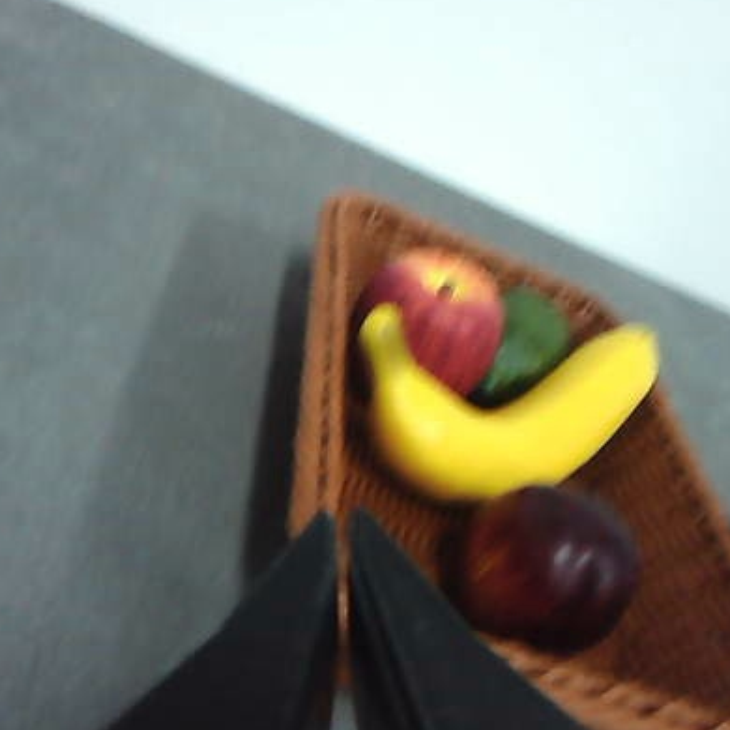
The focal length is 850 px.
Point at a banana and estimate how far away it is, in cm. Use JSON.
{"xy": [517, 423], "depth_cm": 36.6}
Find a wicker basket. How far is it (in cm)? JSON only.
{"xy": [704, 669], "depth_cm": 32.1}
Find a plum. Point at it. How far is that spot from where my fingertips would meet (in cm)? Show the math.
Where the fingertips would meet: at (350, 536), depth ≈ 12.3 cm
Plum: at (549, 564), depth ≈ 29.9 cm
Forward = object depth − fingertip depth = 29.9 − 12.3 = 17.6 cm
Right of the fingertips ≈ 7.1 cm
Down from the fingertips ≈ 5.2 cm
Straight-line distance = √(forward² + right² + down²) = √(17.6² + 7.1² + 5.2²) = 19.7 cm
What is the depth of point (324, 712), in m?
0.107
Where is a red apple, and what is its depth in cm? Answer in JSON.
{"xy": [438, 309], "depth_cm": 37.1}
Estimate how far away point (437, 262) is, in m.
0.404
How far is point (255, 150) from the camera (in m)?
0.630
